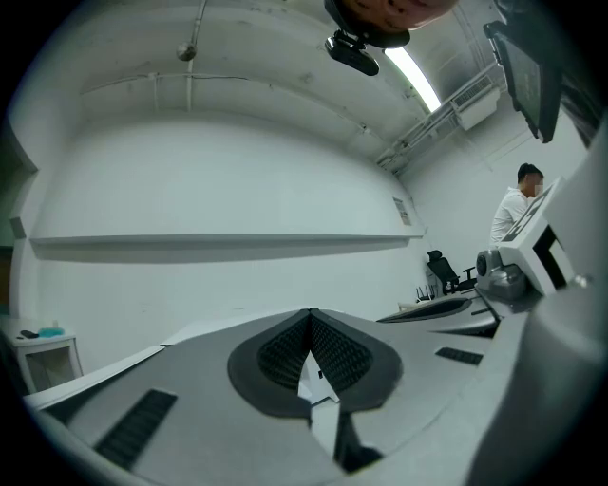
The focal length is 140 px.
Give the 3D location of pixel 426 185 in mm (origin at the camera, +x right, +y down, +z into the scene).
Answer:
(2380, -1127, 2250)

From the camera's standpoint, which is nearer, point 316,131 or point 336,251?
point 336,251

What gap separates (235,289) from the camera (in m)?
0.91

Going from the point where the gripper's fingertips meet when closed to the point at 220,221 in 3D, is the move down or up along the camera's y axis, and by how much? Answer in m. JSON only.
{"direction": "up", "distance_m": 0.192}

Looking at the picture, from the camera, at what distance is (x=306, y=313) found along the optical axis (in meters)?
0.10

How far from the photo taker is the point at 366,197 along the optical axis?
1759mm

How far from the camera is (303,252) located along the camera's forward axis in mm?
1244

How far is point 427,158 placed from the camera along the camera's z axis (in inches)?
83.14

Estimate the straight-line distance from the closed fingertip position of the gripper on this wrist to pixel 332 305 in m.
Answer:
1.21

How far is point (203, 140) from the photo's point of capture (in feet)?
3.24

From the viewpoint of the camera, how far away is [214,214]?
0.87 m

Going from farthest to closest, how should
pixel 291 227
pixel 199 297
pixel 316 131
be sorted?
pixel 316 131
pixel 291 227
pixel 199 297

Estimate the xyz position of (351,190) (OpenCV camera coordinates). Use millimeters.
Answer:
(564, -640, 1663)

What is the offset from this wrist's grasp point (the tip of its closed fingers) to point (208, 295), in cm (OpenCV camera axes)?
(-65.5, 30.3, 70.4)

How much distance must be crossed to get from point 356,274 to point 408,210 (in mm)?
1934

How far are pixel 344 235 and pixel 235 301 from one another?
1.10m

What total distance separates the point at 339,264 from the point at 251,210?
0.94m

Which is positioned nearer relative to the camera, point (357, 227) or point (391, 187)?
point (357, 227)

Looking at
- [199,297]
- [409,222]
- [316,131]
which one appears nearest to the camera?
[199,297]

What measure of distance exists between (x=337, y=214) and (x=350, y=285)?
27.80 inches

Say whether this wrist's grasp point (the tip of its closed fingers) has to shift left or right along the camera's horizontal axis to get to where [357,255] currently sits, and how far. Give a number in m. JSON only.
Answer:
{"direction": "right", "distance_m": 0.557}

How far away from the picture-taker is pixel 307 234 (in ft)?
3.86

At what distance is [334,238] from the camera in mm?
1396

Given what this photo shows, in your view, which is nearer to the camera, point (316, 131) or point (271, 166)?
point (271, 166)

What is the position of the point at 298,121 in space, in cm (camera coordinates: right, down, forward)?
(-9.7, -161.3, 157.0)

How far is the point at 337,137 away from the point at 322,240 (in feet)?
5.59

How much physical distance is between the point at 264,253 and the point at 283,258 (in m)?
0.16
